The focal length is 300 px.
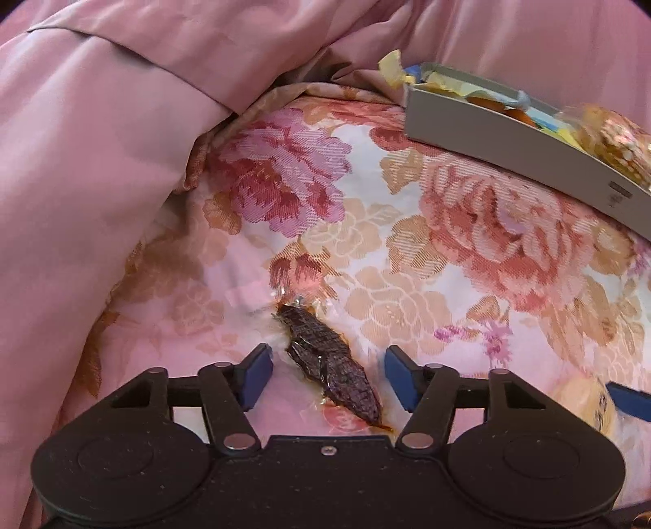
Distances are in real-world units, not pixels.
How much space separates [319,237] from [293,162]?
0.182 feet

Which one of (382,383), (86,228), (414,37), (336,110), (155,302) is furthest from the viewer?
(414,37)

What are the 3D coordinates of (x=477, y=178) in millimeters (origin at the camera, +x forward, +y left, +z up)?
(176, -98, 68)

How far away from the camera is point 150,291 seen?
17.6cm

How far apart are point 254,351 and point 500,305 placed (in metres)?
0.154

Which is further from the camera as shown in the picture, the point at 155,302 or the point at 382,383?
the point at 155,302

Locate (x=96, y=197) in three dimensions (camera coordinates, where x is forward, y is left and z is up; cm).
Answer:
(10.6, 10.7, 3.9)

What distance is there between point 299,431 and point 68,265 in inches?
5.17

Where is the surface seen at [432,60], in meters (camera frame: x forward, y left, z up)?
(0.307, -0.136, 0.290)

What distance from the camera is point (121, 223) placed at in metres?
0.124

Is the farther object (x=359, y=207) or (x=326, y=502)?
(x=359, y=207)

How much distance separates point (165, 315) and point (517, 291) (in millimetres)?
232

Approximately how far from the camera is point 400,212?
0.192m

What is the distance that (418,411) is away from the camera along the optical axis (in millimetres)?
73

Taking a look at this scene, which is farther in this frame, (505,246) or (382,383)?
(505,246)

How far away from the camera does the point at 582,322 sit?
0.167 meters

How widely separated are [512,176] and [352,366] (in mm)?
164

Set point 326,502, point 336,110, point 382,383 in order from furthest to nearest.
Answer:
point 336,110 → point 382,383 → point 326,502

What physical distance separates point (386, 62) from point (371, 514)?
21.6cm

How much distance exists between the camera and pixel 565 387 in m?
0.144

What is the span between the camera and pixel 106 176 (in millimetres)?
109

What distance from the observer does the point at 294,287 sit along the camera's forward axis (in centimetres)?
18.2

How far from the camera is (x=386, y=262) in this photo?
188 millimetres
